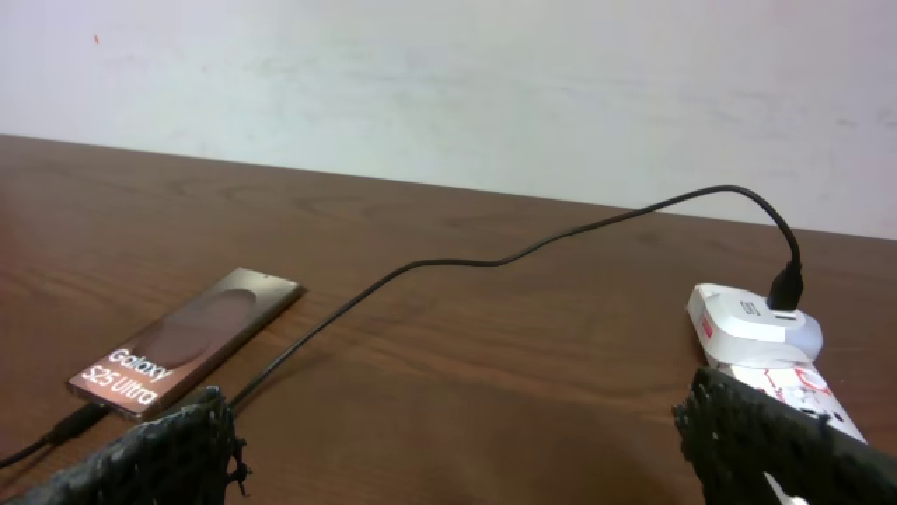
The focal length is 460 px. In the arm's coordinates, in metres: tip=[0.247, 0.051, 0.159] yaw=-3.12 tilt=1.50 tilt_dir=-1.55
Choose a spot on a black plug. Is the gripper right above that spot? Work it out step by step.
Black plug: pixel (788, 286)
Going straight down, the gripper lands: below the picture
Offset right in the picture ≈ 0.234 m
Offset up in the picture ≈ 0.191 m
Picture right, in the arm's axes = (cos(yaw), sin(yaw)) = (cos(-3.12), sin(-3.12)) = (-1.000, -0.022)
Picture up, in the arm's axes = (-sin(yaw), cos(yaw)) = (0.022, -1.000)
Move = offset right × picture right + offset up × picture up = 0.234 × (-1.000, -0.022) + 0.191 × (0.022, -1.000) = (-0.230, -0.196) m
New position = tip + move = (0.247, 0.051) + (-0.230, -0.196) = (0.017, -0.145) m
Length of the move = √((-0.230)² + (-0.196)²) = 0.302 m
Lined up (within 0.02 m)? 0.302 ≥ 0.02, so no
